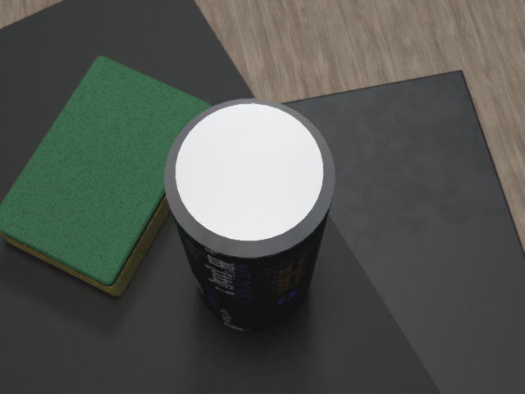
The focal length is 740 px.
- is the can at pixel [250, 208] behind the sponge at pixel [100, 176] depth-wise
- no
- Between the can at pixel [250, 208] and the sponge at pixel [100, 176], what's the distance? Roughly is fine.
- 14 cm
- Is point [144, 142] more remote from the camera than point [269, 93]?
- no
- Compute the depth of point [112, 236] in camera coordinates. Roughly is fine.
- Its depth is about 33 cm.
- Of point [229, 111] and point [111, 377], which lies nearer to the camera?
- Point [229, 111] is nearer the lens.
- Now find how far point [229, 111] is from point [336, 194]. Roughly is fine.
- Roughly 14 cm.
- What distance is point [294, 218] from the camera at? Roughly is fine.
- Point [294, 218] sits about 22 cm away.
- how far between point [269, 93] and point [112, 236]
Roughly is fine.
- That's roughly 93 cm.
